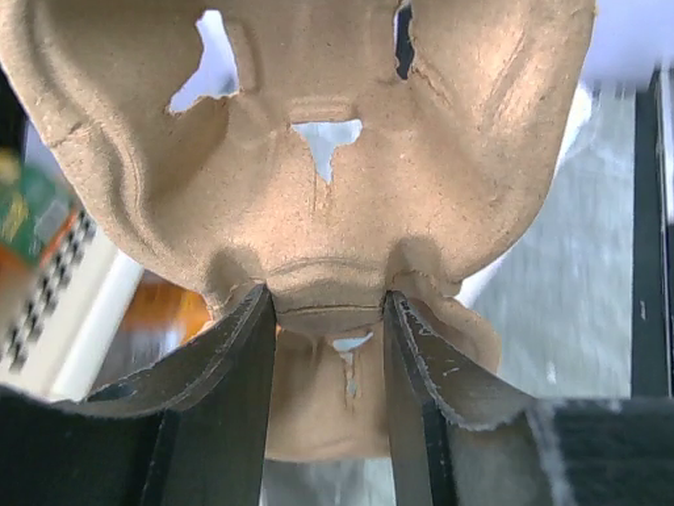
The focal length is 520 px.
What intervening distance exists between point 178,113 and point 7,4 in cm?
4.0

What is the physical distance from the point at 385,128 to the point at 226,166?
0.043 metres

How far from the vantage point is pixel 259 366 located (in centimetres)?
11.7

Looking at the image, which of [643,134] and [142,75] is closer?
[142,75]

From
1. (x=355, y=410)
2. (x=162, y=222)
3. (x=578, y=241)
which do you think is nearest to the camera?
(x=162, y=222)

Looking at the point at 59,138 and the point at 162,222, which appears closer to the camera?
the point at 59,138

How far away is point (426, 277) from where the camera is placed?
0.141 meters

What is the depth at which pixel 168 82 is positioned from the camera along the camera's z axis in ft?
0.371

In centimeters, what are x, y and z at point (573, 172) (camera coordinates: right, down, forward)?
(30.4, -10.3, 64.8)

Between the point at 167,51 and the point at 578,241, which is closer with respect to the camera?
the point at 167,51

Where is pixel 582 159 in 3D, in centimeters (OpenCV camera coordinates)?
(32.0, -12.2, 65.5)

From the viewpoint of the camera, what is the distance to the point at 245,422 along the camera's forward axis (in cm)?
10.3

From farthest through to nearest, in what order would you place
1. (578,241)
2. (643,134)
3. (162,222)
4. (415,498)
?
1. (643,134)
2. (578,241)
3. (162,222)
4. (415,498)

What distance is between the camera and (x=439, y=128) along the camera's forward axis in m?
0.121

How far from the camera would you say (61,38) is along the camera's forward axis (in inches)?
3.56

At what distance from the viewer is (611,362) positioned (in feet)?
1.667

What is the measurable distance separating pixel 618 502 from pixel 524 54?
8.1cm

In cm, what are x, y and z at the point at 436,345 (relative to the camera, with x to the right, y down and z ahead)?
(2.0, 1.8, 10.1)

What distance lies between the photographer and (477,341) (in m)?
0.151

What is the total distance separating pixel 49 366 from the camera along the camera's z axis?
397mm

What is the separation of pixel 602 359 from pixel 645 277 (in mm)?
112

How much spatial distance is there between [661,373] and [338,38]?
519 mm

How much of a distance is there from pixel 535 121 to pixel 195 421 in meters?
0.080
